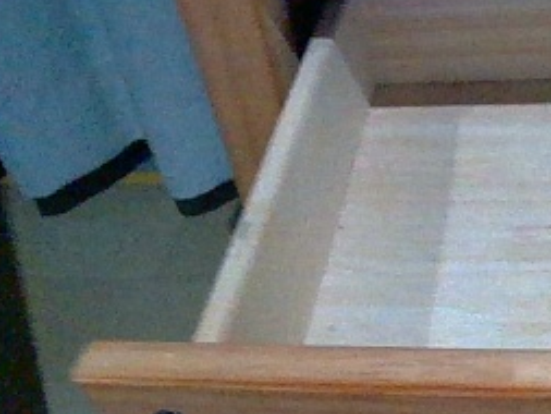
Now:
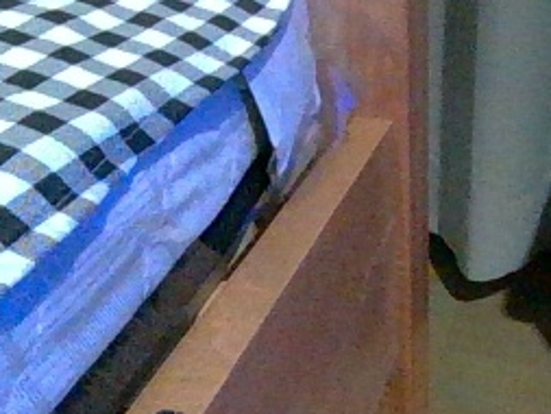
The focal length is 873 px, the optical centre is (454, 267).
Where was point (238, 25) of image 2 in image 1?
out of view
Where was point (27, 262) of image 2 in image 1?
out of view
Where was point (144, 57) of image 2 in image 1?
out of view
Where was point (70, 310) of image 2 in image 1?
out of view
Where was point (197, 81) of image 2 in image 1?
out of view
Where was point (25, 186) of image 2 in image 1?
out of view
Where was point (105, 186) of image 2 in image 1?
out of view
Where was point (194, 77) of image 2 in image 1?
out of view
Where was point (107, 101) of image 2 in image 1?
out of view
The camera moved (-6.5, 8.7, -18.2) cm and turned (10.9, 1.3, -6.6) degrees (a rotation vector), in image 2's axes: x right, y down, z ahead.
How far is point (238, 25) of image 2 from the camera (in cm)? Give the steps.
Match in image 1: out of view, so can't triangulate
Depth: about 33.6 cm
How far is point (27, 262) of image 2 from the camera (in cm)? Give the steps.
Match in image 1: out of view, so can't triangulate
Depth: about 21.4 cm
